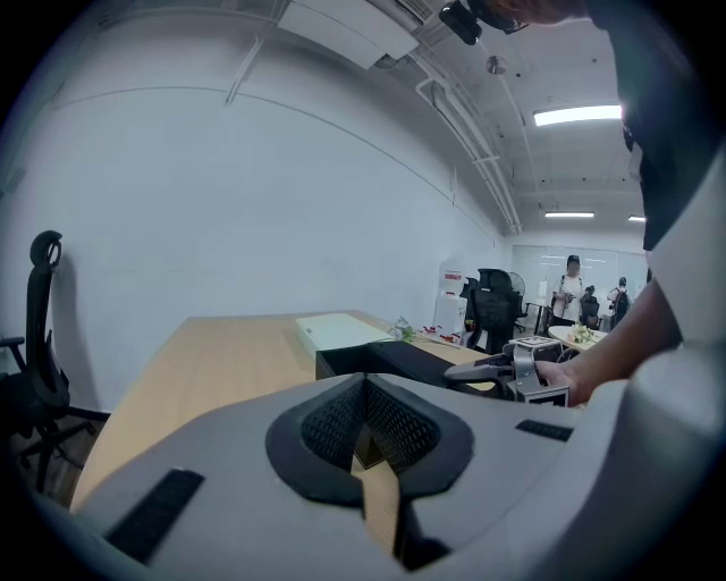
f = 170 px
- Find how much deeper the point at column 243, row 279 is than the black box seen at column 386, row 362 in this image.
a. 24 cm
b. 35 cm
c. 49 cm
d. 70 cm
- c
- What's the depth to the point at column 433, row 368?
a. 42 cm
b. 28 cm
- b
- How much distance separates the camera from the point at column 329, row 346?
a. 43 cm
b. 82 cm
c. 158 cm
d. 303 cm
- a
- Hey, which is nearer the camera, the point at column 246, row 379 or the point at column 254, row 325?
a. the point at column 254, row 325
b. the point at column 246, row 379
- b
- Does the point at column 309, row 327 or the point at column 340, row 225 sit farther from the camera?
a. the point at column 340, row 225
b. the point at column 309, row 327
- a
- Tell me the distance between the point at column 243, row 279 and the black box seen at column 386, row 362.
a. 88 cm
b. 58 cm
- a
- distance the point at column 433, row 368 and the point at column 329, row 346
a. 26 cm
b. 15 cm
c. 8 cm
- a
